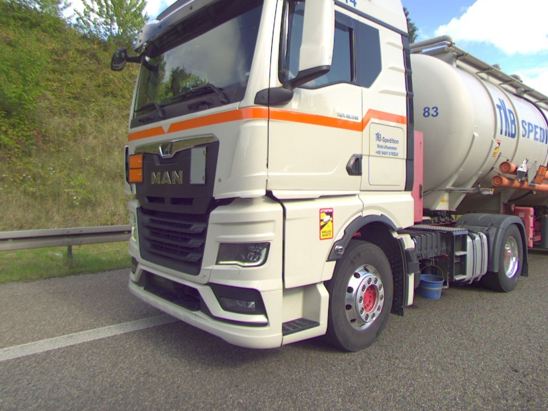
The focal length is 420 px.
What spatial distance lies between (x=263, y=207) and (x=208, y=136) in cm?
76

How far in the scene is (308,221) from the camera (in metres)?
3.35

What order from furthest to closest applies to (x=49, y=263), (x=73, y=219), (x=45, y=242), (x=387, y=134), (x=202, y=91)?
(x=73, y=219), (x=49, y=263), (x=45, y=242), (x=387, y=134), (x=202, y=91)

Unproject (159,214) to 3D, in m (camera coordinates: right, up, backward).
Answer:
(-1.22, -0.09, -4.39)

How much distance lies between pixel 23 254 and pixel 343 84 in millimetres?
8471

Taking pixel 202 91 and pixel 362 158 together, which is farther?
pixel 362 158

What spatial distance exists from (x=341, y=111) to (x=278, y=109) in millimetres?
721

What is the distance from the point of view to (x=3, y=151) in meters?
11.5

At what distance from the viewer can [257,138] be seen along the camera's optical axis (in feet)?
10.1

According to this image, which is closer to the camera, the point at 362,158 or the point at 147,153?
the point at 362,158

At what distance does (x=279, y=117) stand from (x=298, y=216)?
751 millimetres

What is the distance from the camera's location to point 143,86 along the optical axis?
477 cm

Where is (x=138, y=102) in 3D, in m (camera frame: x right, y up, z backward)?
(-1.56, 1.14, -4.71)

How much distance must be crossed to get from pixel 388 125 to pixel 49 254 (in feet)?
27.2

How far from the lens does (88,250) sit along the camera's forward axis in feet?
32.4

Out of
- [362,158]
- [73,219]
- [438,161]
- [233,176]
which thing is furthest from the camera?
[73,219]

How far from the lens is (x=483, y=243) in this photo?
18.8 feet

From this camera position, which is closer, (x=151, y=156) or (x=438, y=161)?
(x=151, y=156)

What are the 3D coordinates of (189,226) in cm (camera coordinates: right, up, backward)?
(-76, -18, -372)

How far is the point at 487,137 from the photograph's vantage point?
241 inches

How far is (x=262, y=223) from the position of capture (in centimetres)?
315

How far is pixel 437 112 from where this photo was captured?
5807 millimetres

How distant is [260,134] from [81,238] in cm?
567
